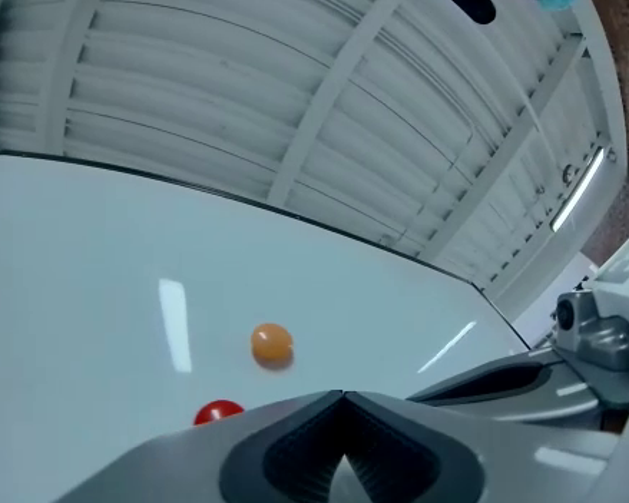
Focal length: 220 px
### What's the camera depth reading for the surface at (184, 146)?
4.3ft

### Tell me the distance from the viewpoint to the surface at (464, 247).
6.8ft

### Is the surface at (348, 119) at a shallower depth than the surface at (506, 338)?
No

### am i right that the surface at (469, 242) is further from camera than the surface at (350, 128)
Yes

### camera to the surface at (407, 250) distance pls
6.6ft

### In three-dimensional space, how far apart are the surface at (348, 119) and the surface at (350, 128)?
0.2ft

